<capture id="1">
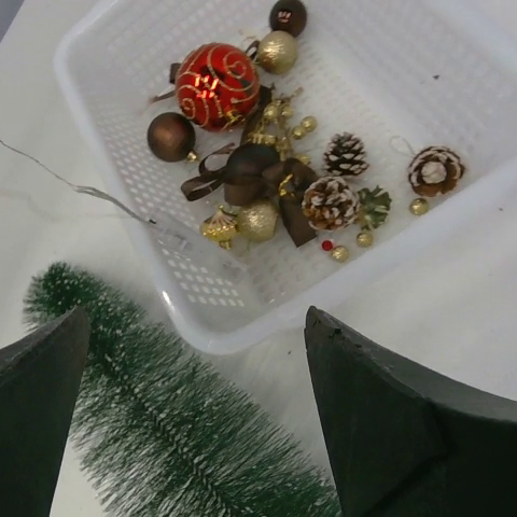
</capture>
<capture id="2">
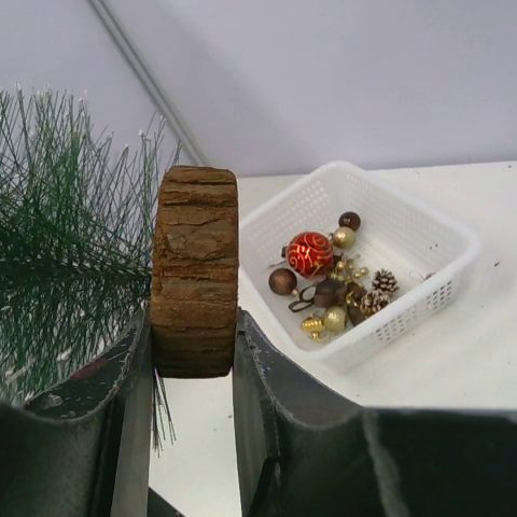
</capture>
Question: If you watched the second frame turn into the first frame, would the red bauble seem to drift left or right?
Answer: left

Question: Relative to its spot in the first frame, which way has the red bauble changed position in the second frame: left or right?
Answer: right

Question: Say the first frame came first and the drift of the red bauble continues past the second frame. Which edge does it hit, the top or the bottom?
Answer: the bottom

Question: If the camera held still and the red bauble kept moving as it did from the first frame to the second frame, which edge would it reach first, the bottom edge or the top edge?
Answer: the bottom edge

